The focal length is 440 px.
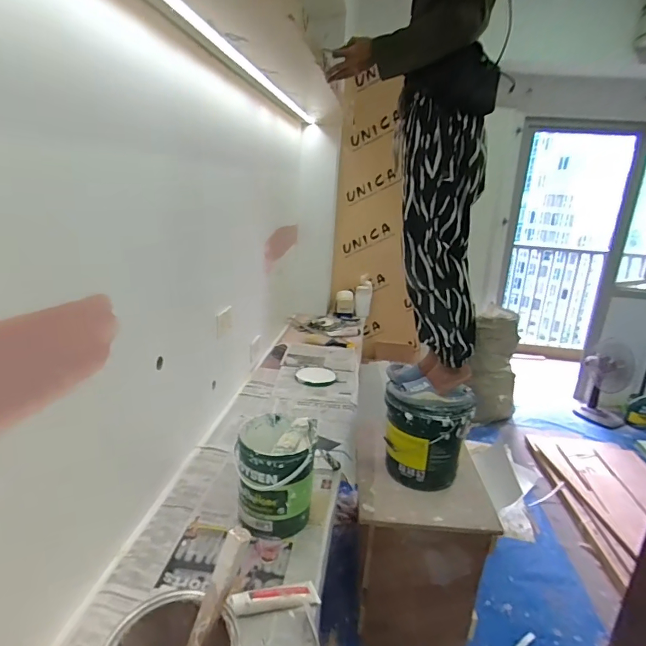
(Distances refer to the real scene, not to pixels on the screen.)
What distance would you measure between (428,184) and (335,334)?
50.97 inches

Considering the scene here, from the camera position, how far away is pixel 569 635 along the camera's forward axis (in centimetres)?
184.6

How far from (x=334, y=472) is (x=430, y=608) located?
2.594 feet

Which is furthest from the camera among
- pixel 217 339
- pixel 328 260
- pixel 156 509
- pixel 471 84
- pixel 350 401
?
pixel 328 260

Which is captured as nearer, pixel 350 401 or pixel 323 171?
pixel 350 401

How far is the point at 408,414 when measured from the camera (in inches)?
59.15

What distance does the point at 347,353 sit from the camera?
2.18m

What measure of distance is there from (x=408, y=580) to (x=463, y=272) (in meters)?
1.08

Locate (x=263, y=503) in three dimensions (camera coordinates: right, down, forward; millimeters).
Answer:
(-128, 389, 941)

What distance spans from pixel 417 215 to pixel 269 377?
91.6cm

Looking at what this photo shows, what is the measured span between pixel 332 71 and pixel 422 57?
0.818 feet

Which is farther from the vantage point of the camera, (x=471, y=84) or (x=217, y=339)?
(x=217, y=339)

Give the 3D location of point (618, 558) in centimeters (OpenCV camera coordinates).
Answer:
(150.1, 119.5, 221.7)

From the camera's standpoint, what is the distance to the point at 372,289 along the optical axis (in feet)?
9.32

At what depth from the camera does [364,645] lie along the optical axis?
163.6 centimetres

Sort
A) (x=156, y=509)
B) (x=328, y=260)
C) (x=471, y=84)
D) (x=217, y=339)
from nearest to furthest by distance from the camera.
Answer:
(x=156, y=509) → (x=471, y=84) → (x=217, y=339) → (x=328, y=260)

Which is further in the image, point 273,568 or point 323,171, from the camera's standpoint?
point 323,171

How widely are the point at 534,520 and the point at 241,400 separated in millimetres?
1948

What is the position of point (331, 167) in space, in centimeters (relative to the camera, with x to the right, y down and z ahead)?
(4.6, -83.6, 234.9)

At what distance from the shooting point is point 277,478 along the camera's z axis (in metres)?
0.92

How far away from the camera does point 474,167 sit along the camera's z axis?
127.1 centimetres

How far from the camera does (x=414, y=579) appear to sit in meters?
1.53

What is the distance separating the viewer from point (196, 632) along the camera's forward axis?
1.878 feet
